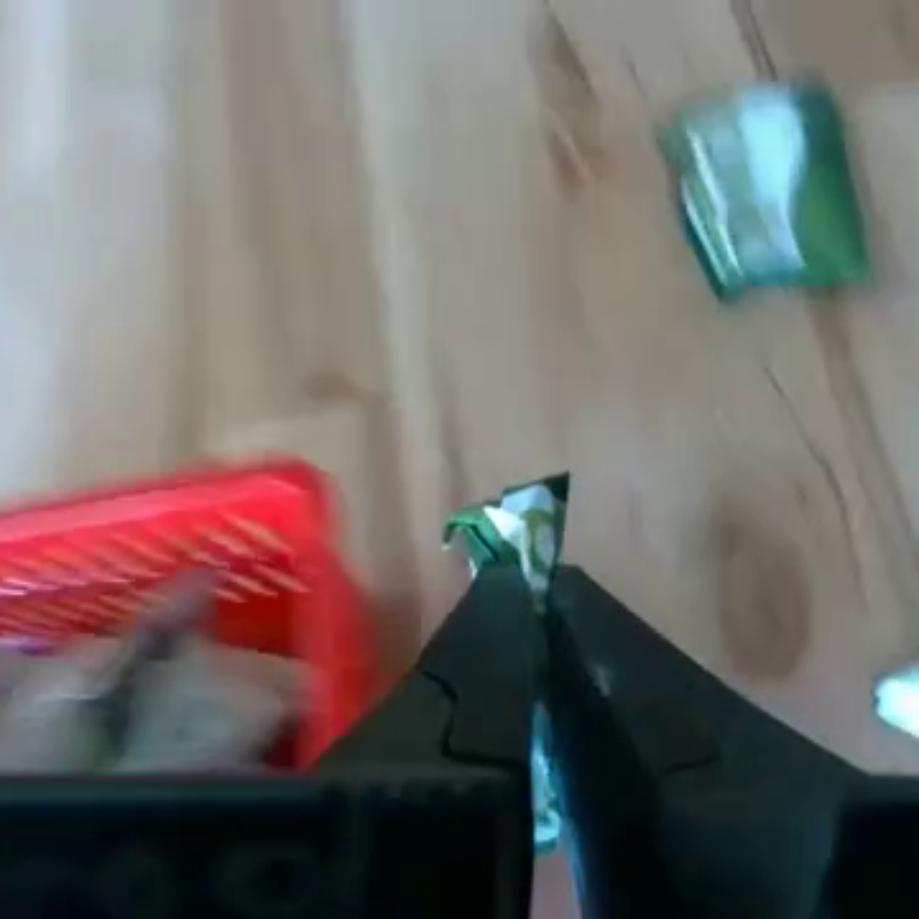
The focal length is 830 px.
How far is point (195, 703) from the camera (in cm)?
15.6
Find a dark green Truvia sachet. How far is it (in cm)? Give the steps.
Pixel: (754, 144)
Edges: (683, 209), (851, 175)
Span in pixels = √((851 − 683)² + (209 − 175)²) = 171 px
Real span ≈ 3.4 cm
Depth = focal length × real span / span in pixels = 830 × 3.4 / 171 = 16.5 cm
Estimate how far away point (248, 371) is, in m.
0.20
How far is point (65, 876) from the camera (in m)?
0.04
